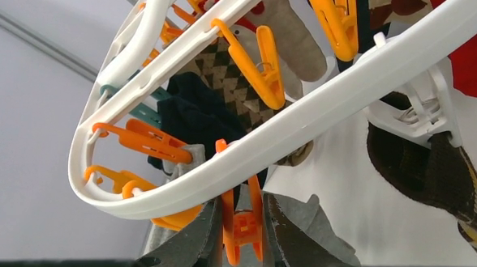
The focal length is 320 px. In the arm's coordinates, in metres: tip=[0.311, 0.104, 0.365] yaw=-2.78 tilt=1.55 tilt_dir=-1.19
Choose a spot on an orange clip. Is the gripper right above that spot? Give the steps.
Orange clip: at (337, 15)
Where the gripper would land: (244, 199)
Gap right in the picture ≈ 0.061 m
Gap up in the picture ≈ 0.121 m
Picture right, in the arm's axes = (cos(yaw), sin(yaw)) = (cos(-2.78), sin(-2.78)) = (-0.935, -0.354)
Picture up, in the arm's axes = (-sin(yaw), cos(yaw)) = (0.354, -0.935)
Move = gap right · picture right + gap up · picture up = 0.061 · (-0.935, -0.354) + 0.121 · (0.354, -0.935) = (-0.014, -0.135) m
Target = tip + move = (0.311, 0.104) + (-0.014, -0.135) = (0.297, -0.031) m
Distance to move = √((-0.014)² + (-0.135)²) = 0.136 m
Lined up (within 0.02 m)? 0.136 ≥ 0.02, so no
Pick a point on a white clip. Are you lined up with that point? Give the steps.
White clip: at (430, 116)
Where the gripper would land: (244, 199)
Gap right in the picture ≈ 0.083 m
Gap up in the picture ≈ 0.024 m
Picture right, in the arm's axes = (cos(yaw), sin(yaw)) = (cos(-2.78), sin(-2.78)) = (-0.935, -0.354)
Picture up, in the arm's axes = (-sin(yaw), cos(yaw)) = (0.354, -0.935)
Move = gap right · picture right + gap up · picture up = 0.083 · (-0.935, -0.354) + 0.024 · (0.354, -0.935) = (-0.069, -0.052) m
Target = tip + move = (0.311, 0.104) + (-0.069, -0.052) = (0.242, 0.052) m
Distance to move = √((-0.069)² + (-0.052)²) = 0.086 m
Lined up (within 0.02 m)? 0.086 ≥ 0.02, so no
